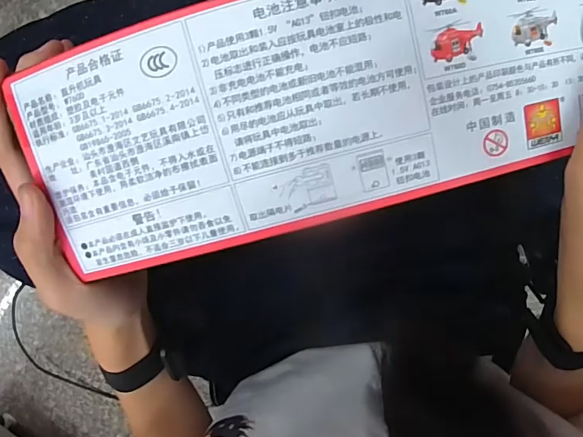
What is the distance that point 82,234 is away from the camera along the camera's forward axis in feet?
0.651

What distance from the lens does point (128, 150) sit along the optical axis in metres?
0.184

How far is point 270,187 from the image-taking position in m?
0.192

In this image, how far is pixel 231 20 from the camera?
0.165 m

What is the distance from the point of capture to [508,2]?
161 mm

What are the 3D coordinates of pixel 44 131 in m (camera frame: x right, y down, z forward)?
(-0.105, -0.034, 0.180)

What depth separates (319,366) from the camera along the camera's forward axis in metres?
0.333

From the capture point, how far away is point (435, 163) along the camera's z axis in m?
0.188

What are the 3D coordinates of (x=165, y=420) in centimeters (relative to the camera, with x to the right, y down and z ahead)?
(-9.1, 14.3, 31.0)

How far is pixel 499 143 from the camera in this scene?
0.608 feet

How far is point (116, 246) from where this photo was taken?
0.201 metres
